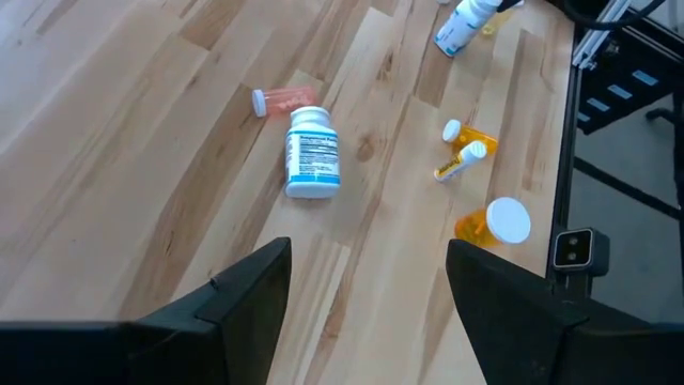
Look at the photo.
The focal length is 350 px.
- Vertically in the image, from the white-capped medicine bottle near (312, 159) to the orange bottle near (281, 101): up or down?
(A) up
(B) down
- A
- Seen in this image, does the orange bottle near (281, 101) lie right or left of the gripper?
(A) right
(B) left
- B
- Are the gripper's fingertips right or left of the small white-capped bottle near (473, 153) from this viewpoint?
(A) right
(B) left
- B
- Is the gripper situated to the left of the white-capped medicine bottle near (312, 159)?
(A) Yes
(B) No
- B
